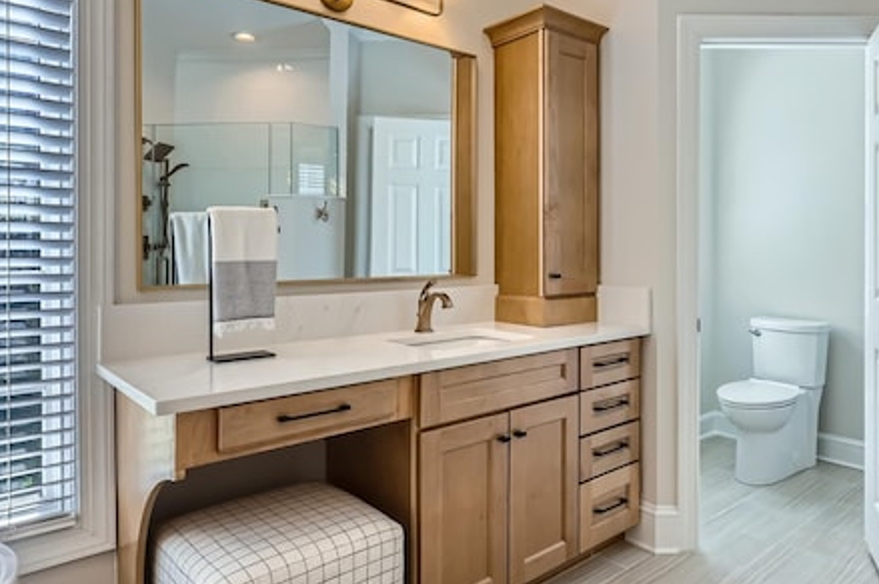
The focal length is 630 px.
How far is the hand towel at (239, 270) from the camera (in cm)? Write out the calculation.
Edges: (243, 206), (245, 330)
True size ≈ 35.6 cm
Apparent size = √((245 − 243)² + (330 − 206)²) = 124 px
Depth = focal length × true size / apparent size = 630 × 35.6 / 124 = 180.9 cm
